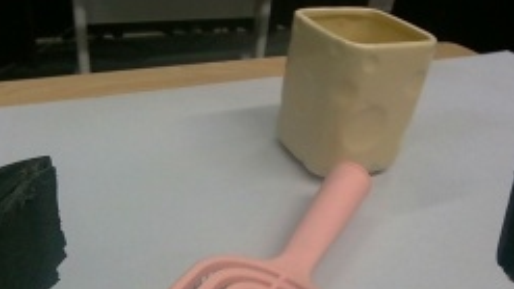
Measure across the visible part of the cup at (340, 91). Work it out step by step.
True size ~ 9.7 cm
Opposite edges: (284, 82), (416, 104)
Apparent size = sqrt((416 - 284)**2 + (104 - 82)**2) = 134 px
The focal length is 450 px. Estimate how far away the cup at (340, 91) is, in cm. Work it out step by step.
Depth = focal length * true size / apparent size = 450 * 9.7 / 134 = 32.6 cm
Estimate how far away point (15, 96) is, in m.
0.445
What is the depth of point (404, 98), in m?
0.320
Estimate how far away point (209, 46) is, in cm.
223.2
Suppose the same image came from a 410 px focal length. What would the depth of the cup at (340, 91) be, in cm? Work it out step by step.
Depth = focal length * true size / apparent size = 410 * 9.7 / 134 = 29.7 cm
